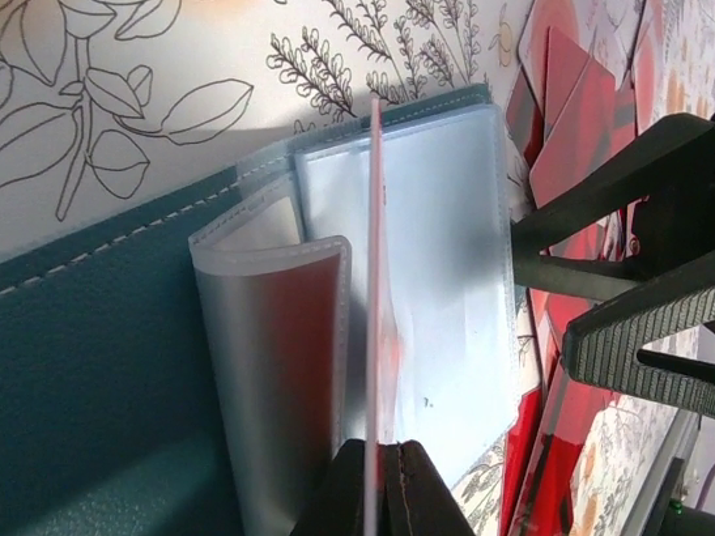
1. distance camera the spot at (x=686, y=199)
0.173 m
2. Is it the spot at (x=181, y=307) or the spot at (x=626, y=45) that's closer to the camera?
the spot at (x=181, y=307)
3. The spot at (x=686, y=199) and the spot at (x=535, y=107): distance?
0.061 m
